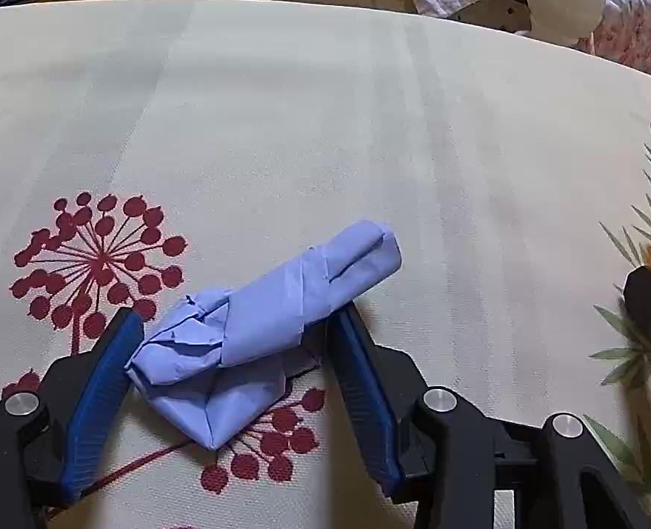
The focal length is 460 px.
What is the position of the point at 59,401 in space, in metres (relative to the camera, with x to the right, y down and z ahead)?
(-0.048, 0.028, 0.072)

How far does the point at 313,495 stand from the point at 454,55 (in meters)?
0.202

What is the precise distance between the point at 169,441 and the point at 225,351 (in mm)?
31

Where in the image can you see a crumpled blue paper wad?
(265, 327)

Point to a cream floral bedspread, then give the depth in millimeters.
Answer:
(301, 118), 169 millimeters

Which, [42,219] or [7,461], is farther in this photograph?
[42,219]

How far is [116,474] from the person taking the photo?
97 mm

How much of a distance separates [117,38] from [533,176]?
0.203 m

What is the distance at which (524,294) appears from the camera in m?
0.141

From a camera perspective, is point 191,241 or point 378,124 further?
point 378,124

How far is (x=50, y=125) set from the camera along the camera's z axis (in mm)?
153

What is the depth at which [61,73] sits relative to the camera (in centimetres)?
16.9

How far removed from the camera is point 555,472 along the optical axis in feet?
0.211

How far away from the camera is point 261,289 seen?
10.8cm

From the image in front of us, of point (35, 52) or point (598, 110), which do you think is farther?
point (598, 110)

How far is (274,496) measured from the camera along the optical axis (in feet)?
0.334

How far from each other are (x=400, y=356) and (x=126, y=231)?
0.092 m

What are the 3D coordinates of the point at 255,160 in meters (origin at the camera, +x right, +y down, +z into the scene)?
(-0.024, -0.036, 0.155)

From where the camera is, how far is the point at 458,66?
20.3cm
